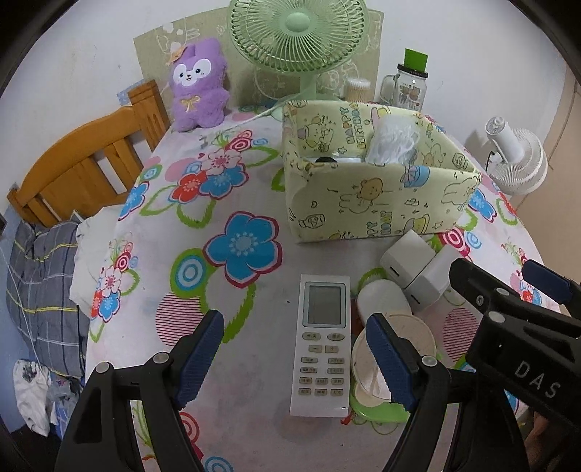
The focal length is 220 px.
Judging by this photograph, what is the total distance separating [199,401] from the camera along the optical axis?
15.2 centimetres

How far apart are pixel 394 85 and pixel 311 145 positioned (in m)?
0.317

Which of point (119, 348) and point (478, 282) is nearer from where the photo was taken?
point (478, 282)

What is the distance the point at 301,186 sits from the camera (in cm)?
16.0

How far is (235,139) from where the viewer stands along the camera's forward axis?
1.197 feet

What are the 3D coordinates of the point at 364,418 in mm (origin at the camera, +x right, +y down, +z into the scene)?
(57, 132, 137)

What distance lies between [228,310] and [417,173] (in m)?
0.205

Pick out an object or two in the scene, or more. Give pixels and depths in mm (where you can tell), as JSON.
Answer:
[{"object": "white remote control", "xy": [322, 345], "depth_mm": 163}, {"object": "wooden chair", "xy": [84, 160]}]

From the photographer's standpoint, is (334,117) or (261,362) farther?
(334,117)

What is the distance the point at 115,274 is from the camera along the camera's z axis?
220 millimetres

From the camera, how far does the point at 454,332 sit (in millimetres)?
174

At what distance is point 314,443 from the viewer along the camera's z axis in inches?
5.24

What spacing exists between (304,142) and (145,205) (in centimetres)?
25.5

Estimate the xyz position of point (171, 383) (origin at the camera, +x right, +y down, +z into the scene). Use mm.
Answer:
(-44, 46, 61)

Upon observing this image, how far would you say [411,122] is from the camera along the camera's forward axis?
0.796 ft

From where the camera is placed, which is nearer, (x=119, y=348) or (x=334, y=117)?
(x=119, y=348)

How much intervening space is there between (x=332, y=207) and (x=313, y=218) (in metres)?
0.020

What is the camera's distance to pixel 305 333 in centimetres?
16.8
